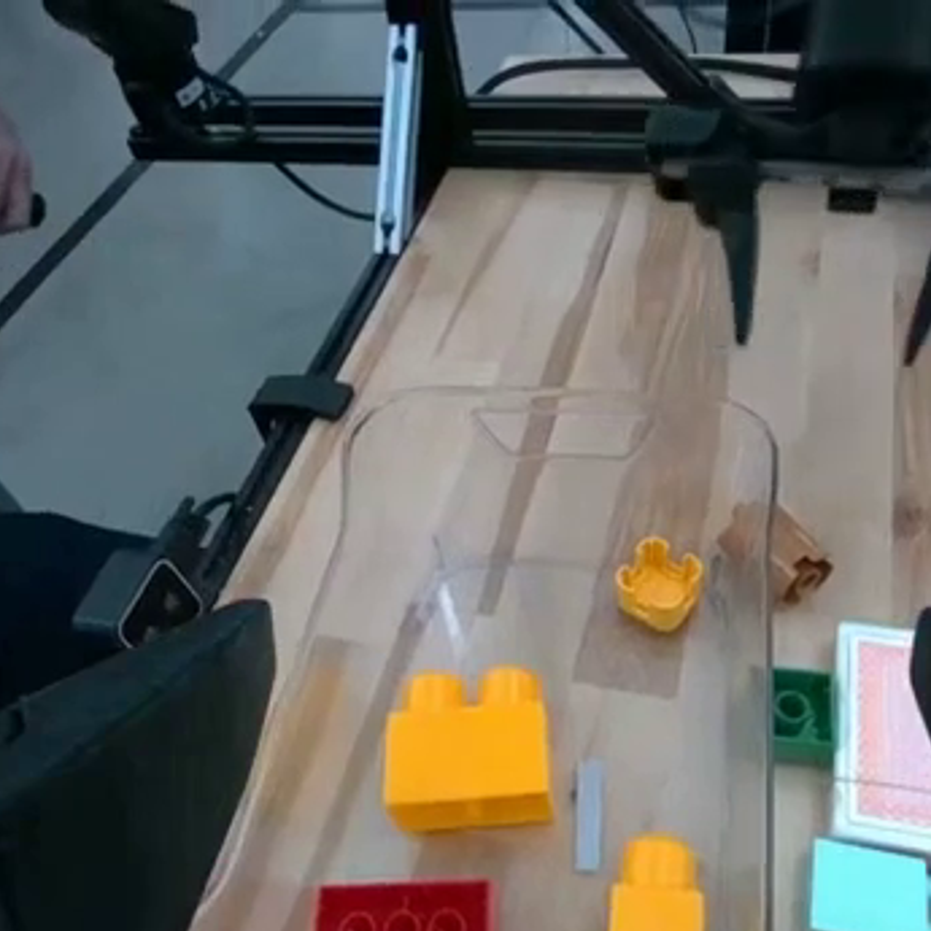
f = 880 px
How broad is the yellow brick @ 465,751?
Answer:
6.2cm
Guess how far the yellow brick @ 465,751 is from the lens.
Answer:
33.9cm
